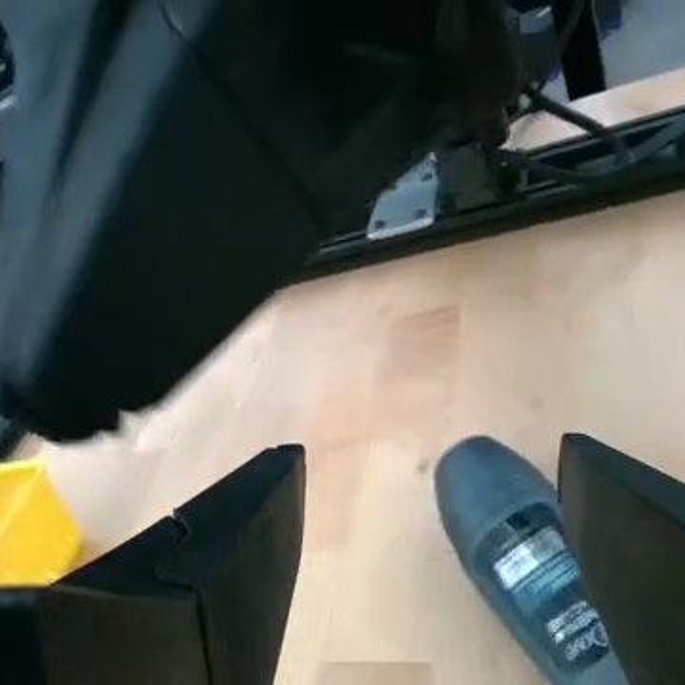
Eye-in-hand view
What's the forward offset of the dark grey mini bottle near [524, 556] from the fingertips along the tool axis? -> approximately 7.3 cm
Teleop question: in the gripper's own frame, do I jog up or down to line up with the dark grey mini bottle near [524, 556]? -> down
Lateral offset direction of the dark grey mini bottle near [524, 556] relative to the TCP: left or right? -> right
